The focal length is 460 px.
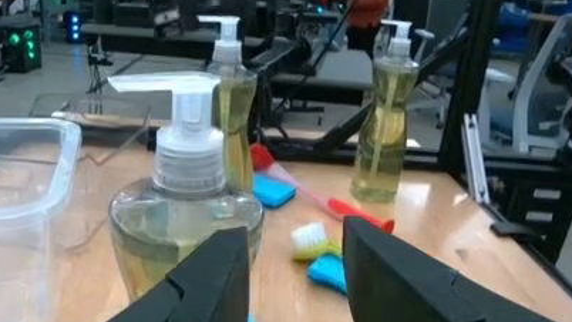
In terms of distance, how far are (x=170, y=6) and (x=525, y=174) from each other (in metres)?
0.654

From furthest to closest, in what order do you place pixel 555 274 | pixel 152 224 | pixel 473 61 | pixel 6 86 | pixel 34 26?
pixel 34 26 → pixel 6 86 → pixel 473 61 → pixel 555 274 → pixel 152 224

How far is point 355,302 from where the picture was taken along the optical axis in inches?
3.84

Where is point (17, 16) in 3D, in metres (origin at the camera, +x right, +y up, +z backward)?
(-2.851, 1.537, -4.626)

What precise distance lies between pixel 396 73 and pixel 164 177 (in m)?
0.496

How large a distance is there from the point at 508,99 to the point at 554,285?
2291 mm

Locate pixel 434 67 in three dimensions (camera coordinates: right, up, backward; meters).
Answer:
(0.236, 0.150, -0.756)

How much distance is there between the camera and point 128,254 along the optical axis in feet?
0.557

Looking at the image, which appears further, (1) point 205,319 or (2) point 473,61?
(2) point 473,61

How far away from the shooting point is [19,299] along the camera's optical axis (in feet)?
1.017

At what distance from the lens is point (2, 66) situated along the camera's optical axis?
15.061 feet

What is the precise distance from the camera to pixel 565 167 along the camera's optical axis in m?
0.851

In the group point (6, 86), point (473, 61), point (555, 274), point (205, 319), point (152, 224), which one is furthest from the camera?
point (6, 86)

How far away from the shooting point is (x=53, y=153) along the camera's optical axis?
0.405m

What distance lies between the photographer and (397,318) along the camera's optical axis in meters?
0.077

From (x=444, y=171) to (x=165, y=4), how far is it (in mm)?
535

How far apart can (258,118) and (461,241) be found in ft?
1.222

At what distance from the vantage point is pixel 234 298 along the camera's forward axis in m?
0.080

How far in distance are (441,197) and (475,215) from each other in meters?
0.065

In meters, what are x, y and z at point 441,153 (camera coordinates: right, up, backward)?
(0.267, 0.014, -0.819)

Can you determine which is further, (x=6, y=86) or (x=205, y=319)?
(x=6, y=86)

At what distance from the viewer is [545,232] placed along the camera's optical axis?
2.830ft

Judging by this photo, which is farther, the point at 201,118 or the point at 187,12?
the point at 187,12
